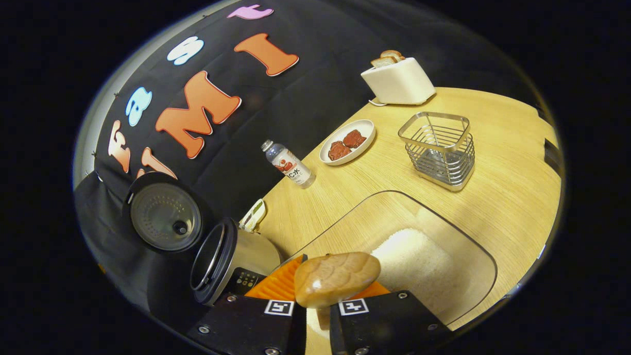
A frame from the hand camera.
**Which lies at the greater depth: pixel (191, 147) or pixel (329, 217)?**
pixel (191, 147)

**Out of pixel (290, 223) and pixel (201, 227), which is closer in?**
pixel (201, 227)

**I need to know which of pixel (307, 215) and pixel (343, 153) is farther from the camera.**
pixel (343, 153)

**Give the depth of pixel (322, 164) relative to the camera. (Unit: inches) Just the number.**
22.2

